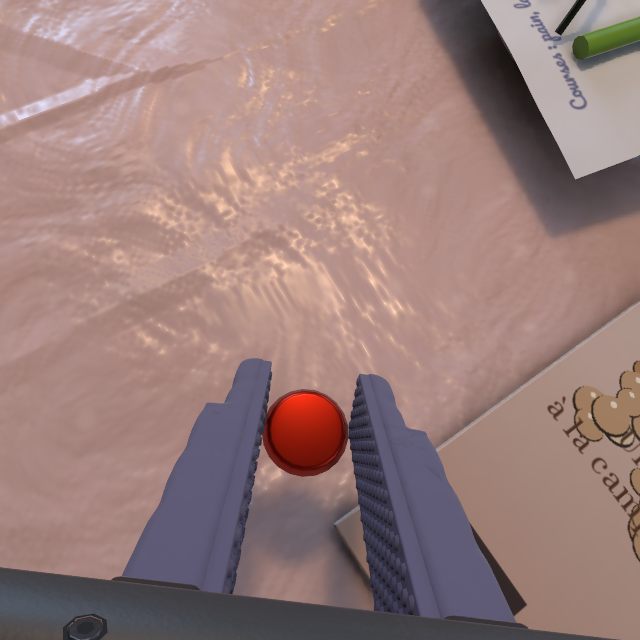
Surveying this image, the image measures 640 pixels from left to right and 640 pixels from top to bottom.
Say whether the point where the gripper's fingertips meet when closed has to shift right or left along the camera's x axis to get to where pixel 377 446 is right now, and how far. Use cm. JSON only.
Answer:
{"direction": "right", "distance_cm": 1.8}

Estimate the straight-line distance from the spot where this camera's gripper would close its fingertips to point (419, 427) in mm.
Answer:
92

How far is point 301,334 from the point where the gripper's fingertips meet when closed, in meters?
0.084

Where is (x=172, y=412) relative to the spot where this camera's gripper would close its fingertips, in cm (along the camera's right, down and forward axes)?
(-6.7, 1.6, 6.3)

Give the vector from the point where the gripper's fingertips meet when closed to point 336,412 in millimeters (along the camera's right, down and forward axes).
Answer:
(9, 5, 0)

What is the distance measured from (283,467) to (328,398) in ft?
0.097

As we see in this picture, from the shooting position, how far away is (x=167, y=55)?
13.03 inches

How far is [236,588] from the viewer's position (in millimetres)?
249

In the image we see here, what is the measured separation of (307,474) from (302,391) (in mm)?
30

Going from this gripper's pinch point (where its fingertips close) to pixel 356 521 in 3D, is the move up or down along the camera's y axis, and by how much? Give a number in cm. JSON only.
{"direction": "down", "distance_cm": 6.2}

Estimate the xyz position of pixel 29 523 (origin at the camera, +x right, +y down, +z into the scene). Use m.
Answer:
(-0.128, 0.090, 0.249)

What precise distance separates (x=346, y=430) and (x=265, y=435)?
1.16 inches

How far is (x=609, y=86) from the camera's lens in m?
0.300

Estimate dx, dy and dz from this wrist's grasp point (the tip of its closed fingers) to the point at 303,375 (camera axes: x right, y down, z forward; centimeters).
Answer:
(-0.5, -0.1, 7.5)

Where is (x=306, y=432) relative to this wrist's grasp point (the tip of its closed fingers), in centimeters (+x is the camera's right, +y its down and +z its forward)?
(-0.2, 1.2, -0.4)

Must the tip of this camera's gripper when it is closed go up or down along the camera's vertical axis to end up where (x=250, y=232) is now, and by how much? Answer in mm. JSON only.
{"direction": "up", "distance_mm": 75}

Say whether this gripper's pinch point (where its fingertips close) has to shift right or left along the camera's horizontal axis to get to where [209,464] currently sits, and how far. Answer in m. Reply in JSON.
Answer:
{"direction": "left", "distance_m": 0.021}

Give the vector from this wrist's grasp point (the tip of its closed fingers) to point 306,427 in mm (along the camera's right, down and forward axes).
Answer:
(-2, 10, -3)

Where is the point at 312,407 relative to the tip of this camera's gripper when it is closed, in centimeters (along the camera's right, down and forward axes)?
(0.1, 0.4, -0.1)

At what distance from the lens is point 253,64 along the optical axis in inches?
13.23
